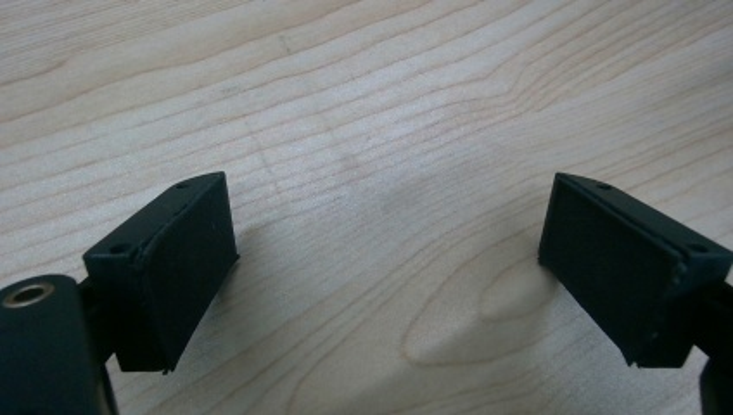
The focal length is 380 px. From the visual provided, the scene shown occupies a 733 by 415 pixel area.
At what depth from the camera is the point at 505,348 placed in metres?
0.093

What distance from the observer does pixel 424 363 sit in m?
0.091

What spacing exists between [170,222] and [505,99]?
10.5cm

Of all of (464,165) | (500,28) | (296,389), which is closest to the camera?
(296,389)

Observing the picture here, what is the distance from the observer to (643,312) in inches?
2.57

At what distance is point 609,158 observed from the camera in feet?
0.378

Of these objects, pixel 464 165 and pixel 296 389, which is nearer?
pixel 296 389

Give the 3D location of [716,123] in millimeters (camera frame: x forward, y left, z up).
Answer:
(122, -115, 27)

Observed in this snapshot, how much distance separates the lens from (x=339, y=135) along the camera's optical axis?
0.115m

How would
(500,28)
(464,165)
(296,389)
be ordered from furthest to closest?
(500,28) → (464,165) → (296,389)

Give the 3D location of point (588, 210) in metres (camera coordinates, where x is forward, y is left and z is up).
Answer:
(0.077, -0.046, -0.001)

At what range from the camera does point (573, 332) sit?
9.5 cm

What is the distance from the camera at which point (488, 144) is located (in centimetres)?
11.5

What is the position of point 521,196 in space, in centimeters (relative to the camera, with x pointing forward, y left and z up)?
(10.9, -4.6, 0.3)

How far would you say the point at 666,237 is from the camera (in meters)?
0.062

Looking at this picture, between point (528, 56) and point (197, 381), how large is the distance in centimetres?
14.1

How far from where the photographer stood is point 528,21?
137 mm

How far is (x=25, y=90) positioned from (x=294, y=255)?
4.08 inches

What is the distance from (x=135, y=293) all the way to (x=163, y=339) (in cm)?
1.0

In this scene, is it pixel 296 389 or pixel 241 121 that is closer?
pixel 296 389

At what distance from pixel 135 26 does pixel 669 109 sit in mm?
185

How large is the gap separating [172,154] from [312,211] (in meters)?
0.046

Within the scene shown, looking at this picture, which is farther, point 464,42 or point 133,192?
point 464,42
